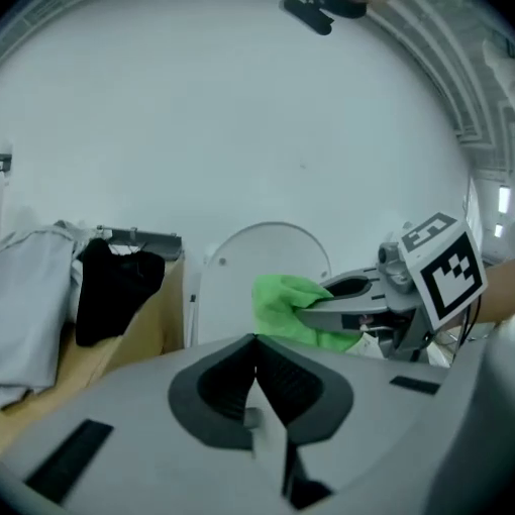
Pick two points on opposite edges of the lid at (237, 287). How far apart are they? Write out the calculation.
Real size ~ 36.0 cm
Opposite edges: (193, 321), (310, 232)
Apparent size = sqrt((310 - 193)**2 + (321 - 232)**2) = 147 px
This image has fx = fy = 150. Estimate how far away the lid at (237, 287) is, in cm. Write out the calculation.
Depth = focal length * real size / apparent size = 150 * 36.0 / 147 = 36.7 cm
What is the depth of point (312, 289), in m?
0.16
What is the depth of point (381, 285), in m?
0.13
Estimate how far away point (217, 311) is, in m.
0.35
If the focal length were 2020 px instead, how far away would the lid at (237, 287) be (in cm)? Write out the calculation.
Depth = focal length * real size / apparent size = 2020 * 36.0 / 147 = 494.7 cm
